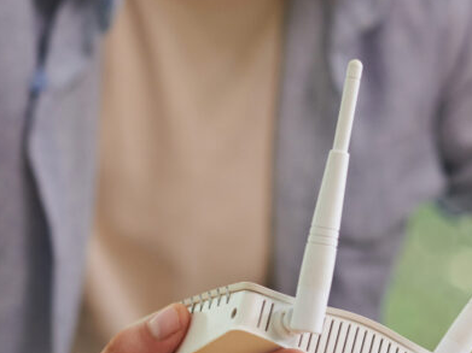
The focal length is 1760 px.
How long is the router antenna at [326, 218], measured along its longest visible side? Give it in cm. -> 12.4 centimeters
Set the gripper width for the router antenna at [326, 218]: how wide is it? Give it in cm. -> 1.1 centimeters
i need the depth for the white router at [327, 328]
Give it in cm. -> 80.2 centimeters
